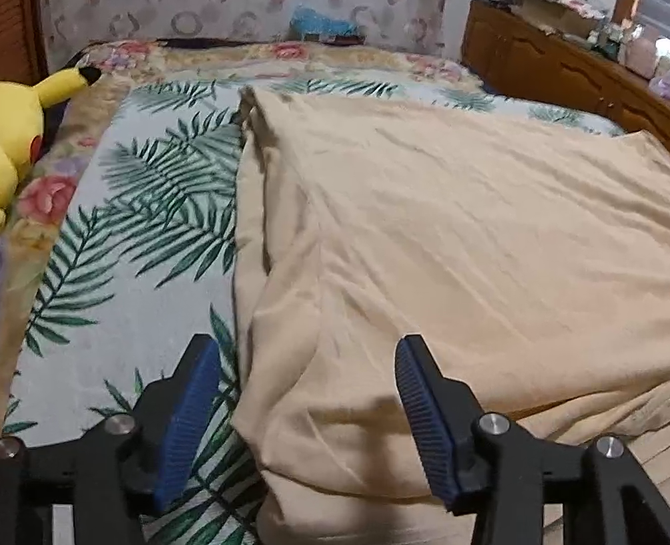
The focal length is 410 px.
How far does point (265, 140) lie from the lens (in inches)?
10.91

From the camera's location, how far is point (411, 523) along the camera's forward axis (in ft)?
0.370

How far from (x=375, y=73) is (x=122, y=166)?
1191 mm

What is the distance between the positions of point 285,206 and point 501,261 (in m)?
0.133

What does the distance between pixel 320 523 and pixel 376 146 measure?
0.865 ft

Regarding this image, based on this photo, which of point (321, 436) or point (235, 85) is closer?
point (321, 436)

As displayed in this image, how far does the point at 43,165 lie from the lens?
1.848ft

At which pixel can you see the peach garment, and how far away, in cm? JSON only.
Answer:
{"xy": [480, 262], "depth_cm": 23.2}

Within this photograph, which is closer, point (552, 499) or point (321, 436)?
point (552, 499)

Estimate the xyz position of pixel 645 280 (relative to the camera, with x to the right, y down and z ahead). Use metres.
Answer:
(0.234, 0.011, 0.245)

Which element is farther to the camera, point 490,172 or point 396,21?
point 396,21

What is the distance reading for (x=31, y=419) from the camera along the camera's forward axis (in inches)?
5.05

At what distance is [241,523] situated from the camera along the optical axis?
0.124 metres

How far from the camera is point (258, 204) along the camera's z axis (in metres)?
0.237

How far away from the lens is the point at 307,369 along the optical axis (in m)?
0.144

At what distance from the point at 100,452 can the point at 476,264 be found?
0.213 m

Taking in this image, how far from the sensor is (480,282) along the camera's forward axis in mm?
221

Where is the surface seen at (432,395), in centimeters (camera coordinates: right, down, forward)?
(2.2, 2.9, 9.0)
